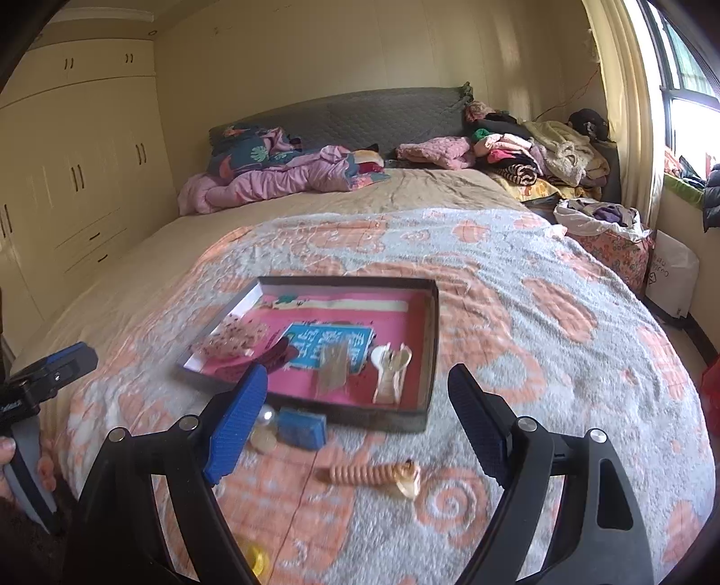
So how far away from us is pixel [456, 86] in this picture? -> Approximately 1.60m.
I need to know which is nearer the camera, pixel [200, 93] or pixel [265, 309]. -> Pixel [265, 309].
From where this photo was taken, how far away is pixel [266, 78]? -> Approximately 1.71m.
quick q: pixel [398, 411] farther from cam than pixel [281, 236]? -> No.
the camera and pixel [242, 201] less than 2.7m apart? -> Yes.
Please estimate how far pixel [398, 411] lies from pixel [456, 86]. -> Approximately 2.33m.
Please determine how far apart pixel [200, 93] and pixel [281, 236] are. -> Approximately 2.41m.
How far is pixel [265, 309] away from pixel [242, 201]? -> Approximately 1.14m.
